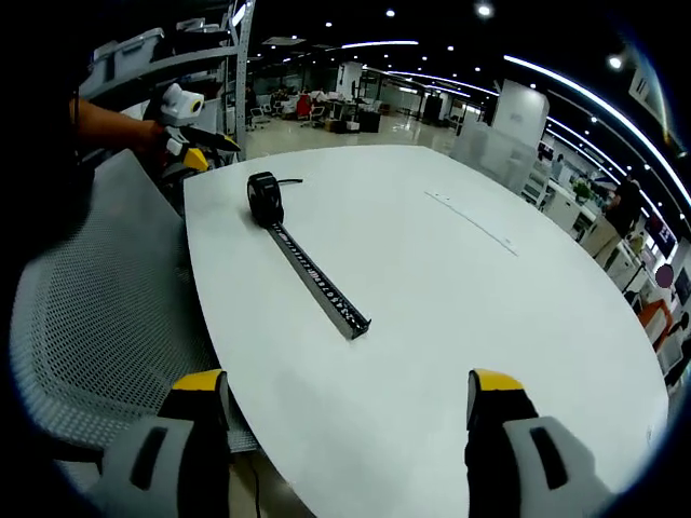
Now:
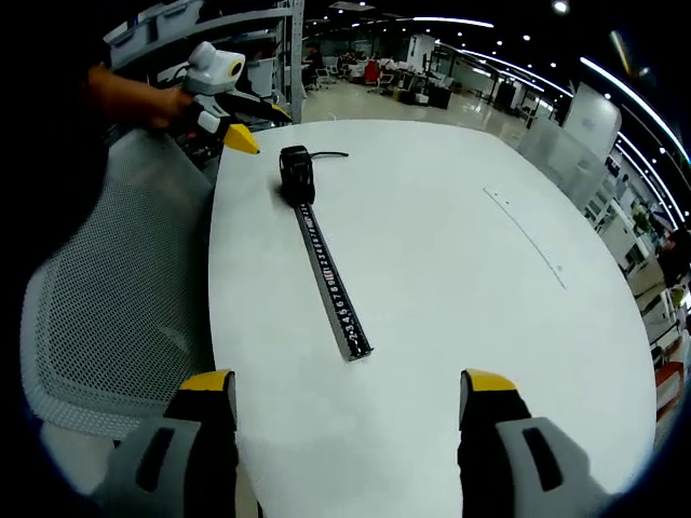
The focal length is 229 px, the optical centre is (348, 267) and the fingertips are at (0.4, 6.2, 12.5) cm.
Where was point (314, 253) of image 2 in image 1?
[296, 260]
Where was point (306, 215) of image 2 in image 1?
[279, 232]
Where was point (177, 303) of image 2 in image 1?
[169, 318]
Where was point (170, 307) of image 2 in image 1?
[163, 320]
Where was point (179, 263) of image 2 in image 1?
[166, 283]
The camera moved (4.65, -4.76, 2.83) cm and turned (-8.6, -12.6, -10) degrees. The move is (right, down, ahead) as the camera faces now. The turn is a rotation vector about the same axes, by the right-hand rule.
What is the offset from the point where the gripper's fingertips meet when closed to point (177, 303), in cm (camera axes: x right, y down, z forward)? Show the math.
Match in image 1: (169, 318)
Lens distortion: significant, but it mostly cancels in the depth
Corrected for the turn = (169, 318) rotated by (8.6, 12.6, 10) degrees = (238, 255)
Shift in x = 238 - 177 = 61 px
Pixels from centre = 238 - 348 = -110 px
Depth = (focal length × move right - pixels from centre × move ahead) / shift = (229 × 4.65 - (-110) × 2.83) / 61 = (1064.85 - (-311.3)) / 61 = 1376.15 / 61 = 22.6 cm
Right of the camera ≈ -21.5 cm
Down from the camera ≈ 4.6 cm
Offset = (right, down, depth) - fingertips = (-21.5, 4.6, 22.6) - (0.4, 6.2, 12.5) = (-21.9, -1.6, 10.1) cm
If I closed now, would that point be between the fingertips? no
